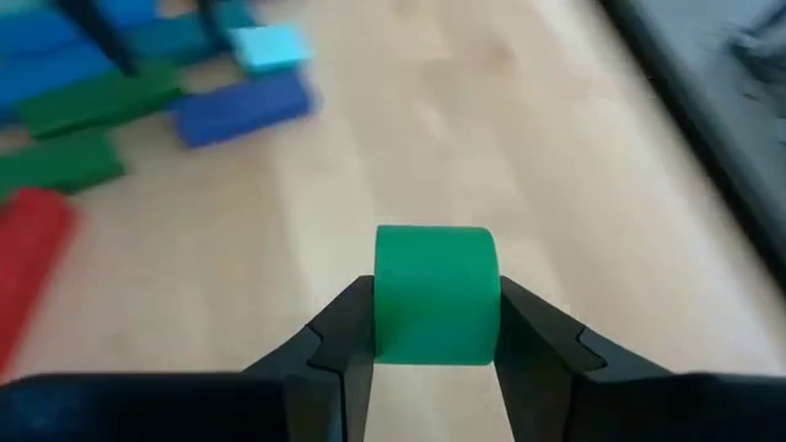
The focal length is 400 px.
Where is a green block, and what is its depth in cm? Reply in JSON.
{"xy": [105, 100], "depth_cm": 20.0}
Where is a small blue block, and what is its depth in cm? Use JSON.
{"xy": [222, 114], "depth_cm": 21.1}
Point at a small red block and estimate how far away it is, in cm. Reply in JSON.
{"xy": [37, 213], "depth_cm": 17.2}
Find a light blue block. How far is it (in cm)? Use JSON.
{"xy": [37, 30], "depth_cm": 20.0}
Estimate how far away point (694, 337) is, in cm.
23.5
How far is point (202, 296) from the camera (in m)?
0.186
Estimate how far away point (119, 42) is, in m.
0.164
